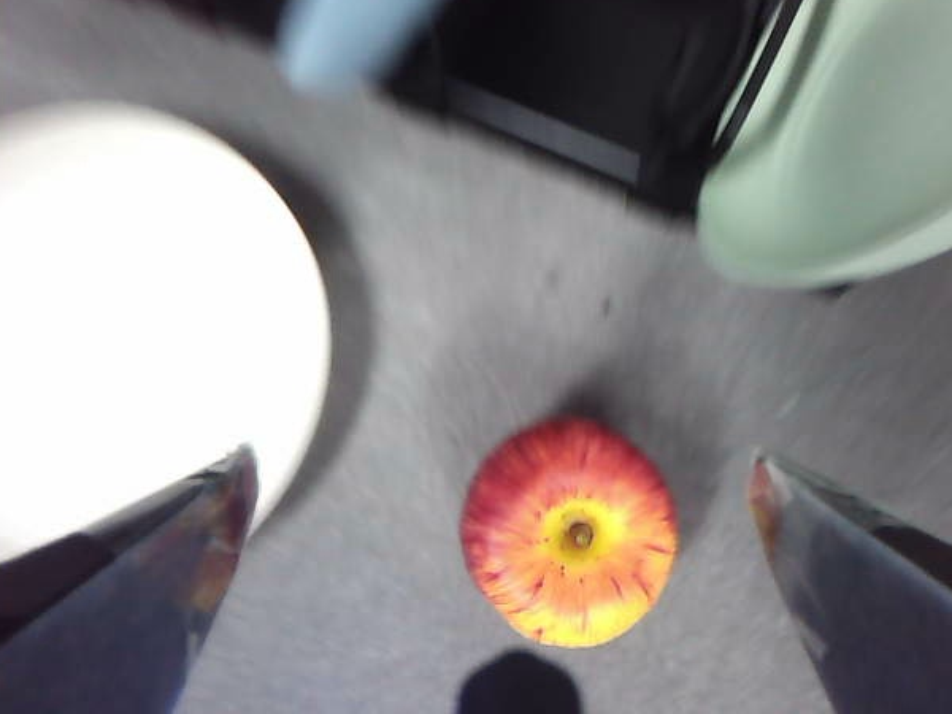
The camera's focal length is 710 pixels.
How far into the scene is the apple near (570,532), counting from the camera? The apple near (570,532) sits about 219 millimetres away.
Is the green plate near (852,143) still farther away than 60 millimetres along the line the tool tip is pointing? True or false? True
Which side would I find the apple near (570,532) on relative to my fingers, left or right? Pretty sure it's right.
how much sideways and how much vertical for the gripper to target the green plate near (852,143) That's 109 millimetres right and 46 millimetres up.
